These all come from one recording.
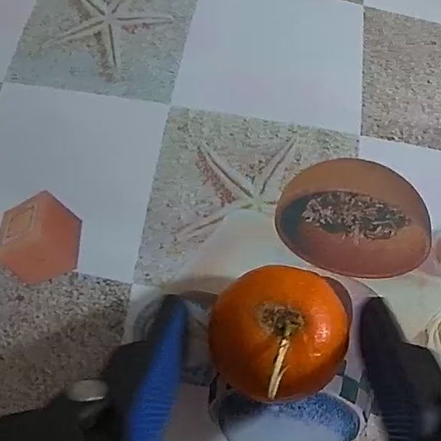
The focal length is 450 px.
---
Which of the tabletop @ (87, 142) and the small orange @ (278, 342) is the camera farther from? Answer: The tabletop
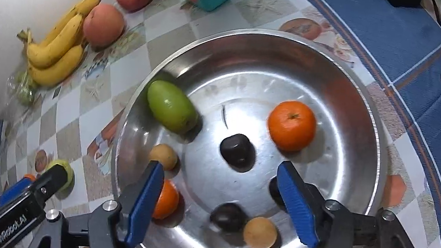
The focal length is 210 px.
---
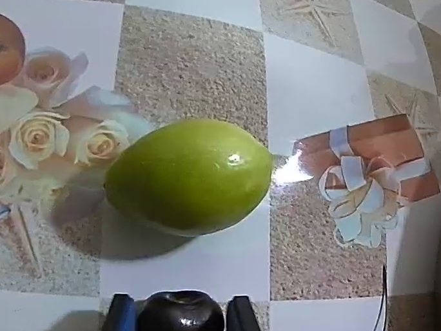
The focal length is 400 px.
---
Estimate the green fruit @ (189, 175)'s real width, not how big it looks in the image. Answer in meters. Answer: 0.048 m
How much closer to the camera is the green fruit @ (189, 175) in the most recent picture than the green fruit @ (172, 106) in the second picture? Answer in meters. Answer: 0.064 m
